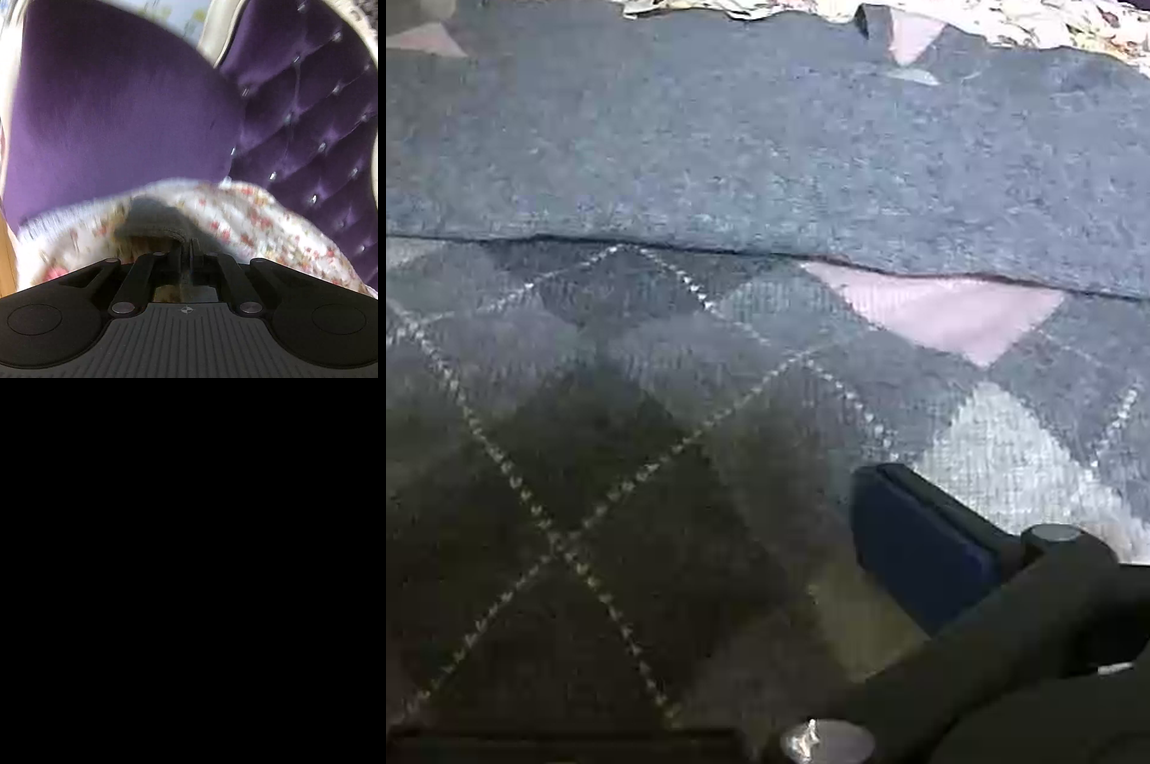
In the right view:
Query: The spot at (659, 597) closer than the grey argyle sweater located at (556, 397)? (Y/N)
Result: Y
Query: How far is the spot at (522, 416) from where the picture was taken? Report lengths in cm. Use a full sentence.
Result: The estimated depth of the spot at (522, 416) from the camera is 14 centimeters.
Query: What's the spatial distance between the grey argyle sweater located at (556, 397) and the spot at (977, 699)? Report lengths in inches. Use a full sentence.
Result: The straight-line distance between the grey argyle sweater located at (556, 397) and the spot at (977, 699) is 4 inches.
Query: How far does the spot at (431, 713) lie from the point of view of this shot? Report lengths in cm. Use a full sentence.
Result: From where the picture was taken, the spot at (431, 713) is about 10 centimeters away.
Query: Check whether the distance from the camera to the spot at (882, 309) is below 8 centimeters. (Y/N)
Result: N
